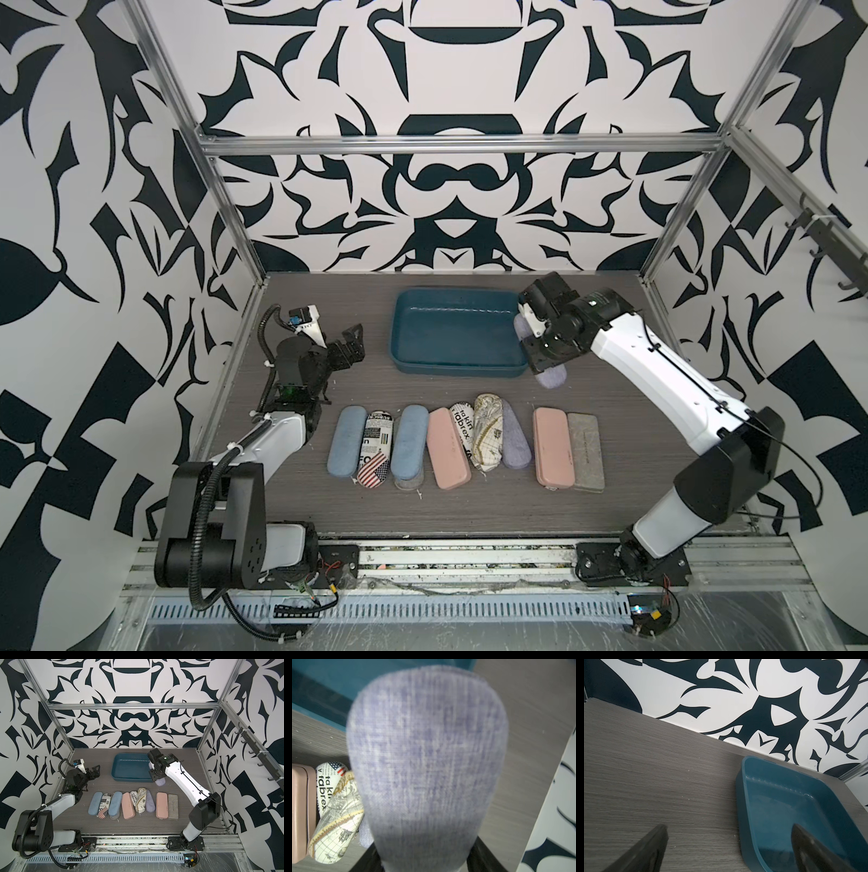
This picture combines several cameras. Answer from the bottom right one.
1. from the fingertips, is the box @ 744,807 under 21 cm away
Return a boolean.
true
